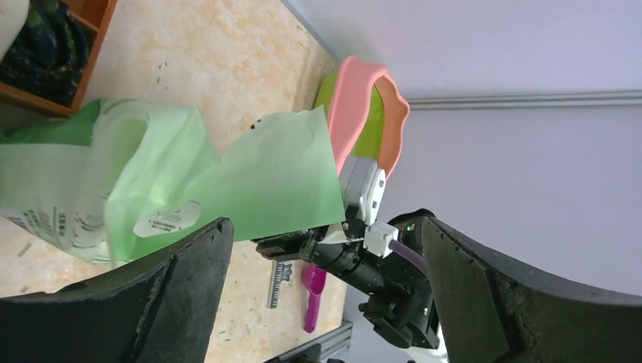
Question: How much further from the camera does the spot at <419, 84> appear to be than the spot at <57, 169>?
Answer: roughly 27.6 inches

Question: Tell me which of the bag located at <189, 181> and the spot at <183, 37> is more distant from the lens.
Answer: the spot at <183, 37>

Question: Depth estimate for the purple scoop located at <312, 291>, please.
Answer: roughly 29.7 inches

